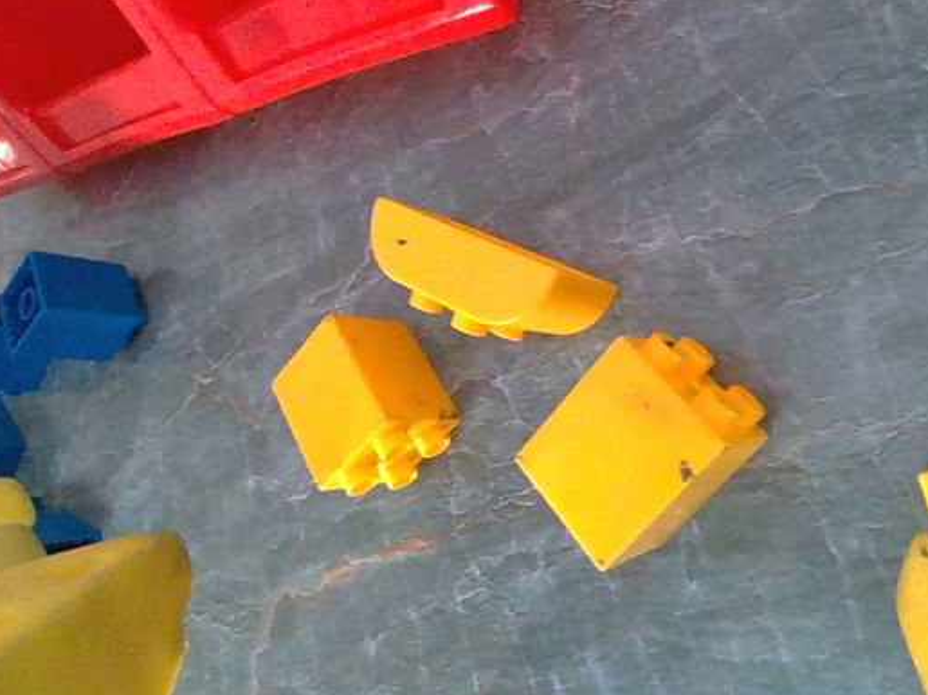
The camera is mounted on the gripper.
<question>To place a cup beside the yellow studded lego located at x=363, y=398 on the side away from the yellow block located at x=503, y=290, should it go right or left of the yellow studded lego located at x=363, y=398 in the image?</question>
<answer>Left.</answer>
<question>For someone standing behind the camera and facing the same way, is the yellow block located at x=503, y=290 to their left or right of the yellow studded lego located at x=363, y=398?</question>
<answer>Right.</answer>
